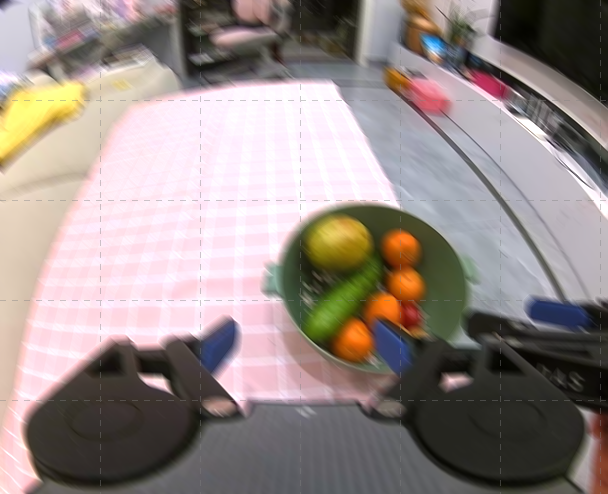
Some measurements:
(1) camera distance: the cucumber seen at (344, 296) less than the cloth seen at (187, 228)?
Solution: Yes.
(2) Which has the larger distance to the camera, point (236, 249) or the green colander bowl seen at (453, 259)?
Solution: point (236, 249)
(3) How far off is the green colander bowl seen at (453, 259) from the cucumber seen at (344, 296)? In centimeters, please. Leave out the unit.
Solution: 13.5
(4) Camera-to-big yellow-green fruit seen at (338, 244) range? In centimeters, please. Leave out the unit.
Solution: 29.9
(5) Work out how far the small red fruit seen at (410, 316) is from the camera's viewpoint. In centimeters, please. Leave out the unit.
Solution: 31.7
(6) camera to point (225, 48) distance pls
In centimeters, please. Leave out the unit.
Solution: 170.4
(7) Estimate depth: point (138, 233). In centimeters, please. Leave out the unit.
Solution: 42.5
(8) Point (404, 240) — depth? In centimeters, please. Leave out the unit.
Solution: 32.9
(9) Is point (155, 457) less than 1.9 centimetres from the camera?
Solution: No.
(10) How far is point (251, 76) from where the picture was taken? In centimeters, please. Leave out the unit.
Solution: 186.6
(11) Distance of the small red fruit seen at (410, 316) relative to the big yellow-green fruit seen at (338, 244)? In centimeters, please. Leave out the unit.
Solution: 12.5
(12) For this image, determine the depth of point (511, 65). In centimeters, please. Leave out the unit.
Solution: 124.9
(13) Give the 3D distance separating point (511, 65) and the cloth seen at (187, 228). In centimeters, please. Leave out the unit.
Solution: 211.7
